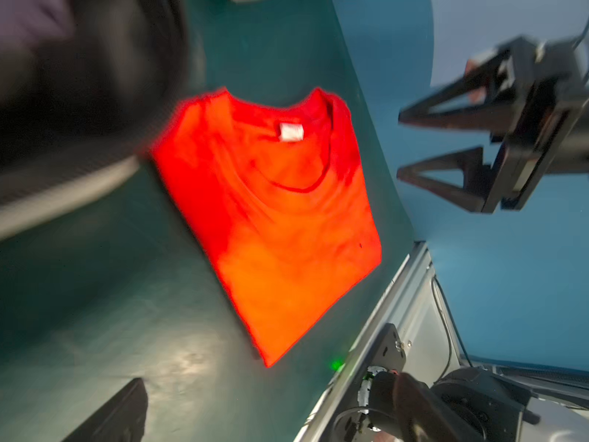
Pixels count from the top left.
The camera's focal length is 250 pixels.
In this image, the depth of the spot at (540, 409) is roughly 9.0 in.
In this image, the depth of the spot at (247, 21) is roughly 10.1 in.
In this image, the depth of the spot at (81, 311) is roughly 5.3 in.
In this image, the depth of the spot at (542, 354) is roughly 19.1 in.
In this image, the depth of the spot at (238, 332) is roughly 8.2 in.
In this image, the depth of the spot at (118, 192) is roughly 6.2 in.
